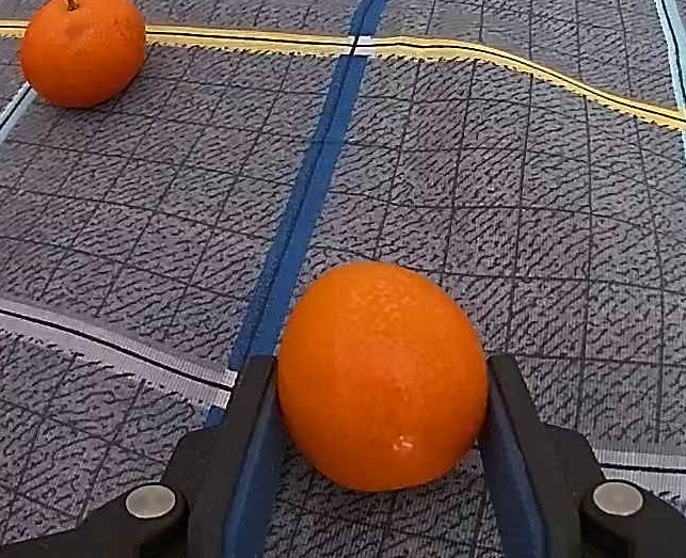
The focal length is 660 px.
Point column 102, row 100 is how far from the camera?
17.9 centimetres
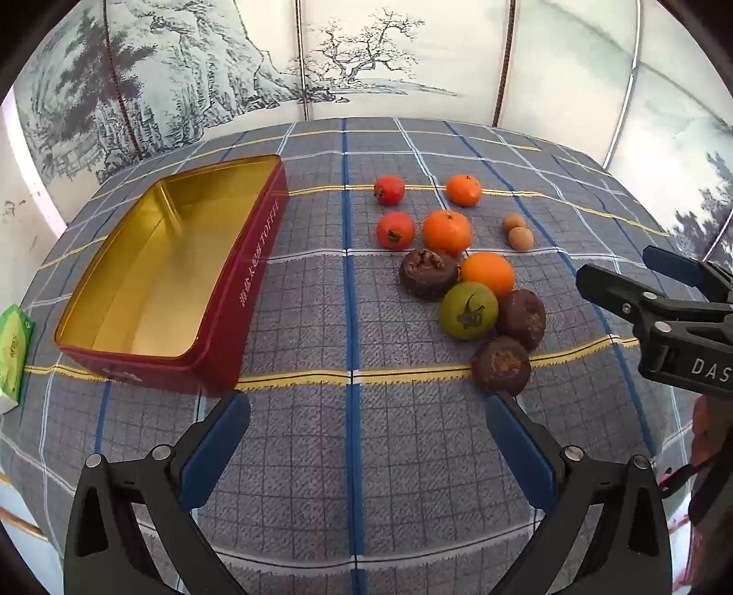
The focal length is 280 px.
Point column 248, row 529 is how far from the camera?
10.2 centimetres
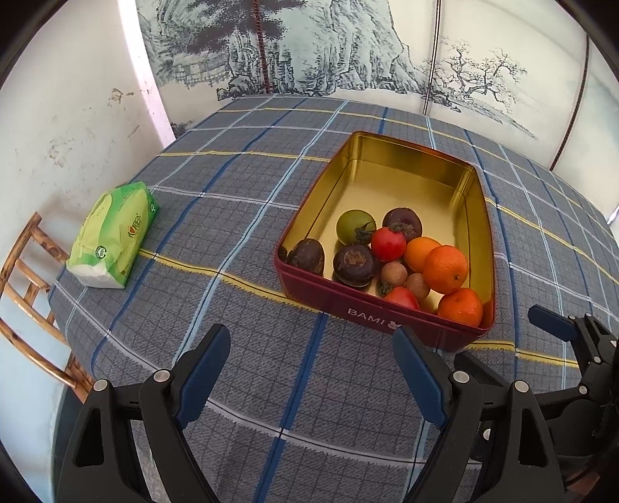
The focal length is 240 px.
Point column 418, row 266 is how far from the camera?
18.8 centimetres
